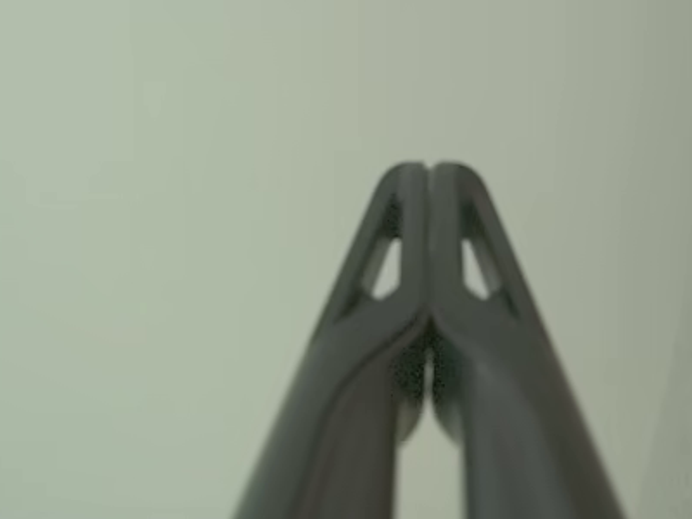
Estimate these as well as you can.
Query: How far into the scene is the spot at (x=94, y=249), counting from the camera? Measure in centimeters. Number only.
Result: 94.0
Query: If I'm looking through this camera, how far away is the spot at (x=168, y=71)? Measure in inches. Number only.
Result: 30.4
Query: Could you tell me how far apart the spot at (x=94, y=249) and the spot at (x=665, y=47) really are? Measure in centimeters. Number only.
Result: 61.8
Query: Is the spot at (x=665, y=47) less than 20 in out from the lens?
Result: No.
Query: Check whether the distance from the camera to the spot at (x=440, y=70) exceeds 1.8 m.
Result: No.
